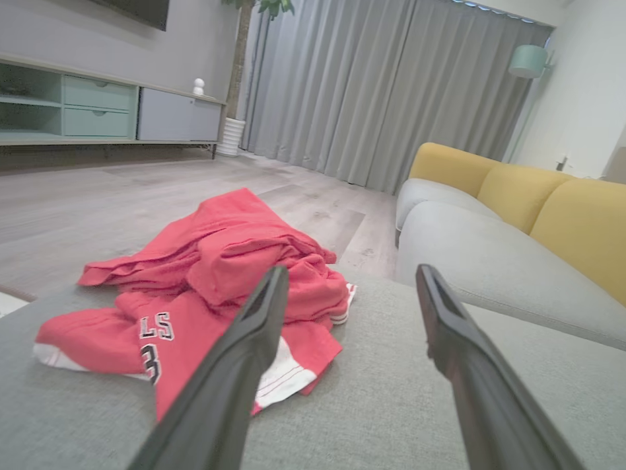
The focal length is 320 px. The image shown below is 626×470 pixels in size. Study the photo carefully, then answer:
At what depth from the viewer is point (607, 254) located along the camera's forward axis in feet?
3.01

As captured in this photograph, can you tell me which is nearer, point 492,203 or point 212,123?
point 492,203

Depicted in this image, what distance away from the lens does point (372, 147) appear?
359.2cm

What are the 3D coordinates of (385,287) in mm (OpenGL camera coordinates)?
(104, -76, -455)

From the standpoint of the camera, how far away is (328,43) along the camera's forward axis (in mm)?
3477

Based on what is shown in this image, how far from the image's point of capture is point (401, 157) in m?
3.55

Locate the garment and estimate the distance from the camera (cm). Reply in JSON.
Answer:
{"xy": [210, 287], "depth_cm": 24.6}

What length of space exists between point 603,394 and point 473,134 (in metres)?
3.54

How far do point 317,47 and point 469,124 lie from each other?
5.956 ft

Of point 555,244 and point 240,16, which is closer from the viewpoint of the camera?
point 555,244

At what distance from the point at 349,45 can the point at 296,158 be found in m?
1.31

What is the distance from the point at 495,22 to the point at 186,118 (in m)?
3.03

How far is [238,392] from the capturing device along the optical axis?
69 millimetres

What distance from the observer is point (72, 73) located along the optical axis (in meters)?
1.62

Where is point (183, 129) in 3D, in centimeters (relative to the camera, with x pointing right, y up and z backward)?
(-92.1, 75.5, -246.5)

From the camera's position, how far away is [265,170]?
3085 millimetres

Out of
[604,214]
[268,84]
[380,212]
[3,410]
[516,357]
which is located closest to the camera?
[3,410]

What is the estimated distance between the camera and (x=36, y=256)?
1012 millimetres
